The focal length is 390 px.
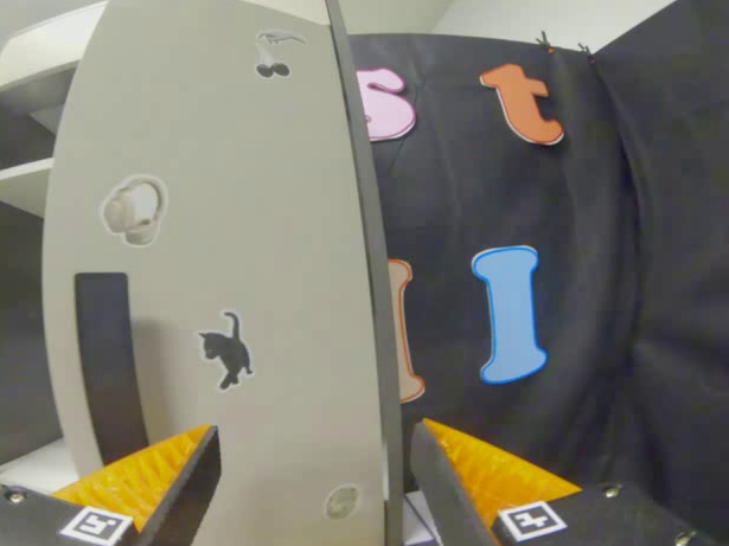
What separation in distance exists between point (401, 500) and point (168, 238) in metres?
0.335

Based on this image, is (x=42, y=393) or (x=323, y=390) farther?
(x=42, y=393)

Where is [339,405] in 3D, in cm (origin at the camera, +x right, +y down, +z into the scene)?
(-1.8, 12.5, 29.7)

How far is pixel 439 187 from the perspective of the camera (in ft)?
2.503

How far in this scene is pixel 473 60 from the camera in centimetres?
81.1

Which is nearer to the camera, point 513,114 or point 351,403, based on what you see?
point 351,403

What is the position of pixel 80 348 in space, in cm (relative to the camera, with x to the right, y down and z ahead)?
(-16.0, 5.0, 16.8)

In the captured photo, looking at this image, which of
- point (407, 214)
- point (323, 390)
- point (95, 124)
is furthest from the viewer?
point (407, 214)

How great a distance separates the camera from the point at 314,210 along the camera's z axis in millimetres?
306

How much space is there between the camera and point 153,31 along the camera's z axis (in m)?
0.222

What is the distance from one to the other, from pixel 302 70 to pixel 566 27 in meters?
1.254

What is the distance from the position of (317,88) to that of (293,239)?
179 millimetres

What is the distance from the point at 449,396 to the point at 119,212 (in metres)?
0.698

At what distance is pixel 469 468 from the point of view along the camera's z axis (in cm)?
10.6

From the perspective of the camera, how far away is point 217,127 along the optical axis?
258 mm

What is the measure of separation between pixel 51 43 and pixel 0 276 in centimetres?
39.2

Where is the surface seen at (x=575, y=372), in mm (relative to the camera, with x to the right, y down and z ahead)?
(501, 259, 765)

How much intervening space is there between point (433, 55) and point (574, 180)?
491 millimetres

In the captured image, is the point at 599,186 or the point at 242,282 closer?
the point at 242,282

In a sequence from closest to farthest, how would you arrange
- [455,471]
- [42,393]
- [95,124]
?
[455,471]
[95,124]
[42,393]

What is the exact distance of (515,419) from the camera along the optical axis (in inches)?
29.16

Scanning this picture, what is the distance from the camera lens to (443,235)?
75.3cm

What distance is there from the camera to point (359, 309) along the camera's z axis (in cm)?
32.0
